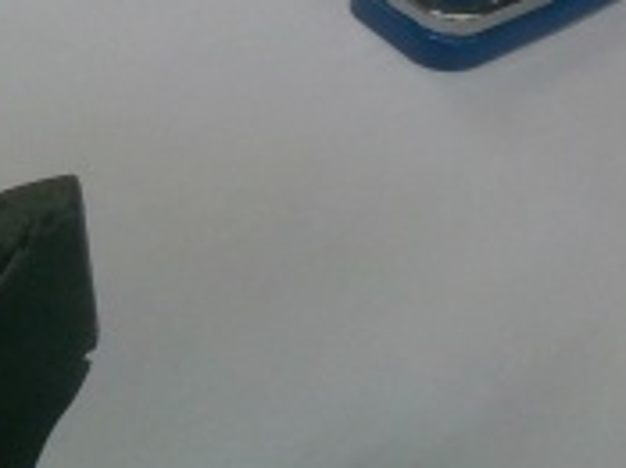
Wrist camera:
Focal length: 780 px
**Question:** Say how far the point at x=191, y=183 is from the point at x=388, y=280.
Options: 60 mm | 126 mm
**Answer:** 60 mm

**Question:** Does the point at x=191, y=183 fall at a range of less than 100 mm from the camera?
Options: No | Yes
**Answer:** No

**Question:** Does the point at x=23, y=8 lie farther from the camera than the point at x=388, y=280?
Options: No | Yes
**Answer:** Yes

